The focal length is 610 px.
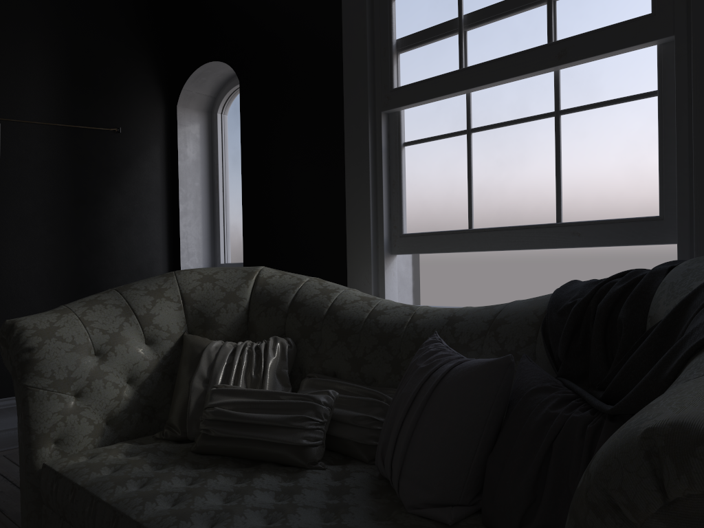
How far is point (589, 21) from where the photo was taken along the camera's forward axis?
234 cm

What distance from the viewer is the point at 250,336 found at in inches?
109

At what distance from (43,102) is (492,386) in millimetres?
3780

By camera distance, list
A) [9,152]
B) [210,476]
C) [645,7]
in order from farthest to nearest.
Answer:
[9,152] → [645,7] → [210,476]

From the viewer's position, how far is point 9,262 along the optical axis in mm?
3936

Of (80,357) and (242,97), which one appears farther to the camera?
(242,97)

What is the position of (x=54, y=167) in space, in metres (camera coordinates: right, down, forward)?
(-2.02, -0.74, 4.14)

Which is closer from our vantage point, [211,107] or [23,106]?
[23,106]

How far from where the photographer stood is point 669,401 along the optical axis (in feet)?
2.57

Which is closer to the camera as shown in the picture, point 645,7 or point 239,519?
point 239,519

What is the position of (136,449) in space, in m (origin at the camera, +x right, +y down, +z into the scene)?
(-0.81, 0.65, 2.30)

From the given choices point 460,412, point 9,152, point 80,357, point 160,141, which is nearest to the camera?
point 460,412

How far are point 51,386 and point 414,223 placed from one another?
1763 millimetres

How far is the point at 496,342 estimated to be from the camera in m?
1.98

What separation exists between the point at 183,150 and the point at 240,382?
2831 mm

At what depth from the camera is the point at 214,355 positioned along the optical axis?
2.52m

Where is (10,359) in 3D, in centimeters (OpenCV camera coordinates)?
(-135, 33, 240)

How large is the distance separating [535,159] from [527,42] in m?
0.48

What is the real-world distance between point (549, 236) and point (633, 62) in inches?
28.3

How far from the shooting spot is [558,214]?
98.2 inches

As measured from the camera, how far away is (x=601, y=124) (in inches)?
93.4

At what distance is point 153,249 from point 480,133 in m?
2.86

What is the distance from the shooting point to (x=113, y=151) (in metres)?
4.43
